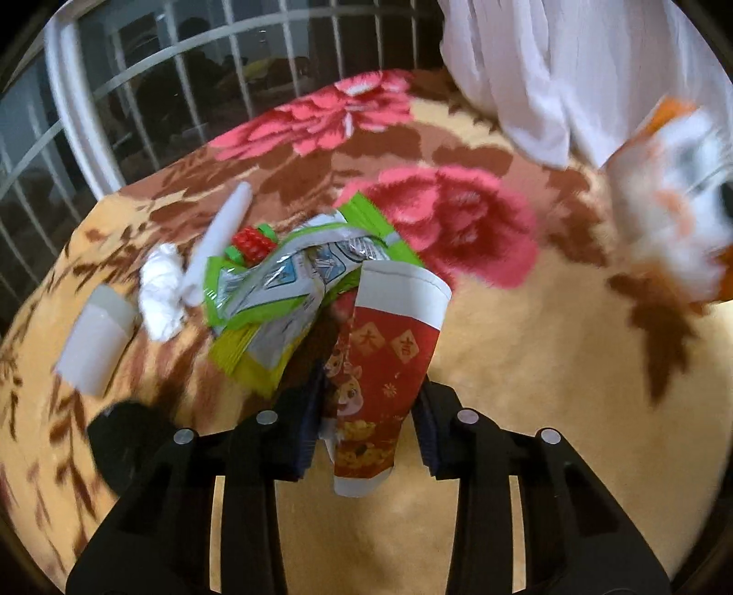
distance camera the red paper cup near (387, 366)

About 8.6 centimetres.

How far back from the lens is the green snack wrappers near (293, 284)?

12.7 centimetres, roughly.

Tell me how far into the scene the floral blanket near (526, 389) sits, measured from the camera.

Somewhere near 12.8 centimetres.

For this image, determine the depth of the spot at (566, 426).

That's 10.6 centimetres.

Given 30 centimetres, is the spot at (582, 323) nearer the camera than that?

yes

